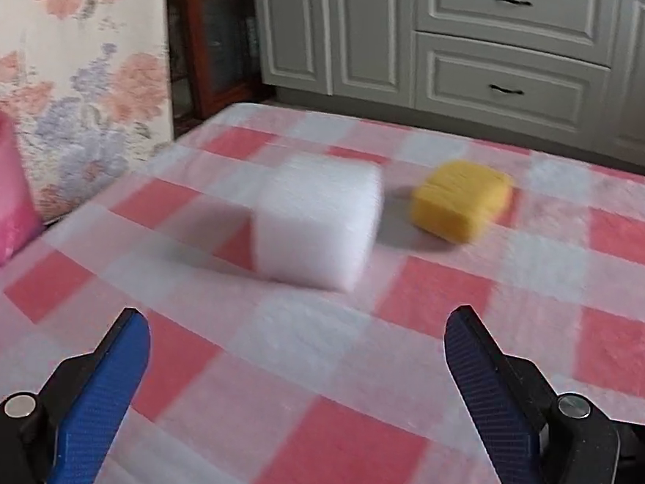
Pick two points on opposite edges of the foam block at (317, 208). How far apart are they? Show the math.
Actual span: about 8.0 cm
Endpoints: (307, 286), (324, 156)
Apparent span = sqrt((324 - 307)^2 + (286 - 156)^2) = 131 px
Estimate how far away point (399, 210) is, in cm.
31.7
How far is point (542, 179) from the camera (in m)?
0.333
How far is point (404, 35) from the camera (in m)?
1.612
